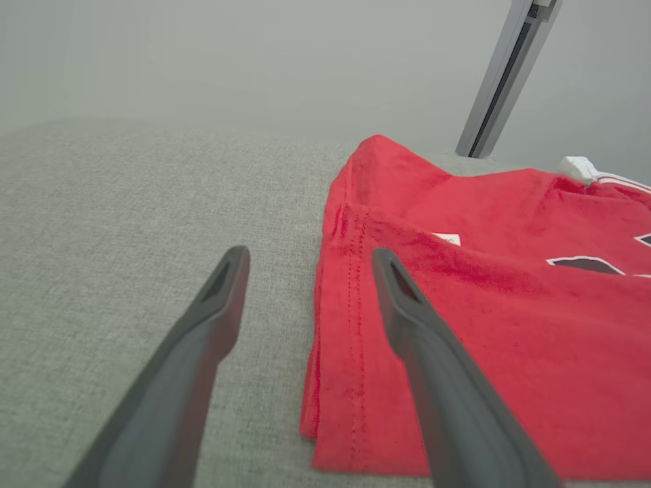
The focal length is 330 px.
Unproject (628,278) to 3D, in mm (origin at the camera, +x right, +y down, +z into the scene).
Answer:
(165, 19, 177)

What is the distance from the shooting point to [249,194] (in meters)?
0.232

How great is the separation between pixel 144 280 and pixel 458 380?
0.154 m

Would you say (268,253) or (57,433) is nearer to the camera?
(57,433)

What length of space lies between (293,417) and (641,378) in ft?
0.482

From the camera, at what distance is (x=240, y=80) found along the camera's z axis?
564 mm

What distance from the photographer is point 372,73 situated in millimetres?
540

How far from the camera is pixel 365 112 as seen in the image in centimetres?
58.5

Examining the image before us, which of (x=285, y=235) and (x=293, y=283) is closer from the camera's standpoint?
(x=293, y=283)

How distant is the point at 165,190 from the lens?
0.748 ft

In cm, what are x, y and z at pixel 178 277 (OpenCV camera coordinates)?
(-7.4, 1.7, 16.8)

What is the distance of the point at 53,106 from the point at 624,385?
35.14 inches

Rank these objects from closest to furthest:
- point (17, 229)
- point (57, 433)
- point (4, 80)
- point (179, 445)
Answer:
point (179, 445) < point (57, 433) < point (17, 229) < point (4, 80)

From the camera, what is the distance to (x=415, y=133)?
1.973 ft

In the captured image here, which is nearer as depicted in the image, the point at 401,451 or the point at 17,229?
the point at 401,451

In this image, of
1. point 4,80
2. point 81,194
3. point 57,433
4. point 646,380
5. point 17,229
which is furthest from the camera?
point 4,80

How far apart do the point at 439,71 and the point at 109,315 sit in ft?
1.867

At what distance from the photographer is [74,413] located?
0.117m

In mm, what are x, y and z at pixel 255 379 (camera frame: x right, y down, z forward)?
(-28, 54, 133)

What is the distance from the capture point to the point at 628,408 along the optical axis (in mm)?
128

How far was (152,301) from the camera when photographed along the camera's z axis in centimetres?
15.6

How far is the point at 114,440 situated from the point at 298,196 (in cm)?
19.5

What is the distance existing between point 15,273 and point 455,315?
0.217 meters
